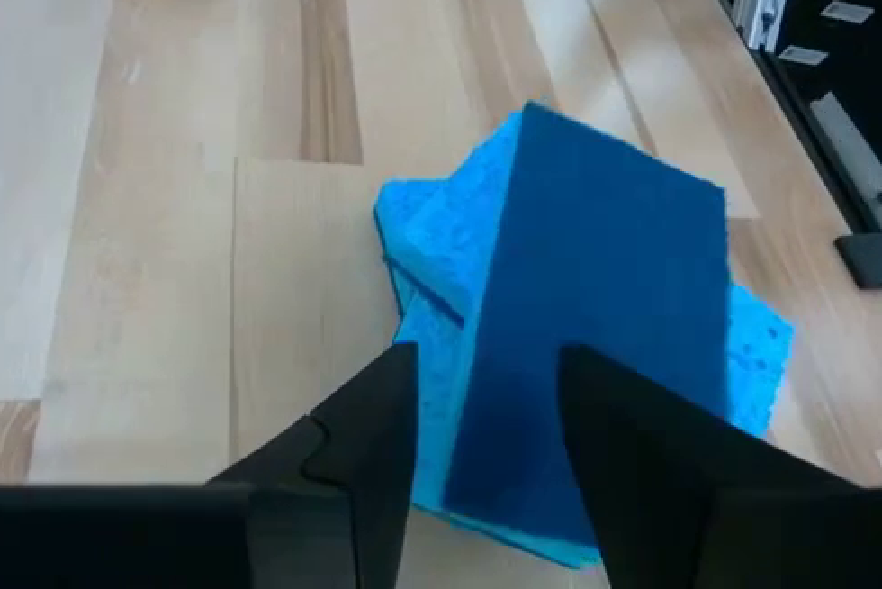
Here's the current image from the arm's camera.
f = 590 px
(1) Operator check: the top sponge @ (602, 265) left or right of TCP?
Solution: right
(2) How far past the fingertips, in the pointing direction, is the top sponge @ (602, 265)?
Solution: 1.1 inches
